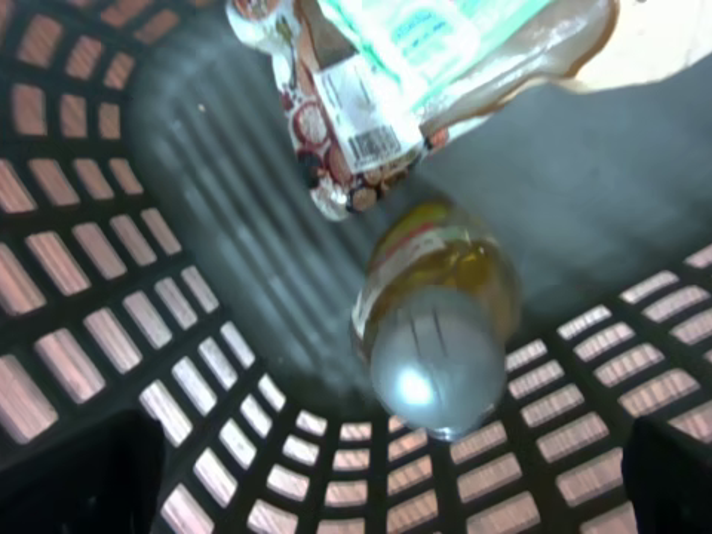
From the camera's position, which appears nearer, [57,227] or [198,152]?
[57,227]

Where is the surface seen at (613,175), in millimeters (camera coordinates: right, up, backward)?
(137, 49, -247)

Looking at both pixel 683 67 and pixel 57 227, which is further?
pixel 683 67

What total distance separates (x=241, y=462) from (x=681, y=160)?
0.264 metres

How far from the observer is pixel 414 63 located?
184 millimetres

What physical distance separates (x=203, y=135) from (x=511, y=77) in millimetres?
161

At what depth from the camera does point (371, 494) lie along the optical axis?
220mm

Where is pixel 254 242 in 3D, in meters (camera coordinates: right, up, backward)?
(-0.056, 0.014, -0.275)

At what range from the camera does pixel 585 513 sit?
0.502ft

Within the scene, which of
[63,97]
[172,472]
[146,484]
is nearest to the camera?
[146,484]

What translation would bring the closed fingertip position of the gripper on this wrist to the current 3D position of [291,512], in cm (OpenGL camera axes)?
(-3.2, -6.9, -10.8)

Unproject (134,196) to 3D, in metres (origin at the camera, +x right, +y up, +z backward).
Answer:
(-0.110, 0.035, -0.247)

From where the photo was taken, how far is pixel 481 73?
202 millimetres

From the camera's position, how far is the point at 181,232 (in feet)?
0.870

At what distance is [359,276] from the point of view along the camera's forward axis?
27.3 cm

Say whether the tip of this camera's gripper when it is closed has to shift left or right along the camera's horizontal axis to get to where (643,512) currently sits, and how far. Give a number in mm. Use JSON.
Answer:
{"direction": "right", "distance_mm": 48}

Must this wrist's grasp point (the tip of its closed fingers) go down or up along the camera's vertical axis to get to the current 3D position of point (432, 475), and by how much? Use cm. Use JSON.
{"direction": "down", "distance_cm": 5.8}

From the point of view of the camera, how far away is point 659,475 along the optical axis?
8.0 centimetres

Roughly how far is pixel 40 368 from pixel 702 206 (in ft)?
1.007

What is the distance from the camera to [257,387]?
25.5 centimetres

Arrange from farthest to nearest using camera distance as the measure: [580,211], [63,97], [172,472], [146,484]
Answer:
[580,211] → [63,97] → [172,472] → [146,484]

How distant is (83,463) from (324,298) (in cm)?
20.1

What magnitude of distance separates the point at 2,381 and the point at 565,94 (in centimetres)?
26.6

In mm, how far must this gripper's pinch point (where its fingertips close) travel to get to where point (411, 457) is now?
147

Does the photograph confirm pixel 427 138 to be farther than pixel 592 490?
Yes

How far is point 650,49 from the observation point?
0.214 m

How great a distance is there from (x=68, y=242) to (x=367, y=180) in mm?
132
